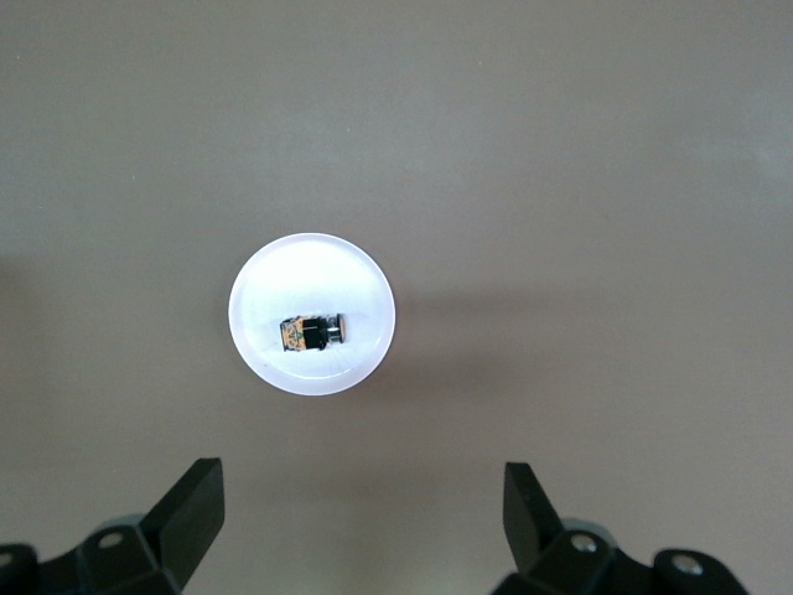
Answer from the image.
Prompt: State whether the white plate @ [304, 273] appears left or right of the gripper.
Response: left

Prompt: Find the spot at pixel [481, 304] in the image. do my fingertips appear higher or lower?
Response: Lower

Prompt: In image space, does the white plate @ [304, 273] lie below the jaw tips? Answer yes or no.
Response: No

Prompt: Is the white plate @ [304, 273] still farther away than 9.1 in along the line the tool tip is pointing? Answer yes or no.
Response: Yes

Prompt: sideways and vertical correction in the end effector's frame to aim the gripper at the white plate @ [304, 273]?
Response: 3.7 in left, 1.8 in up

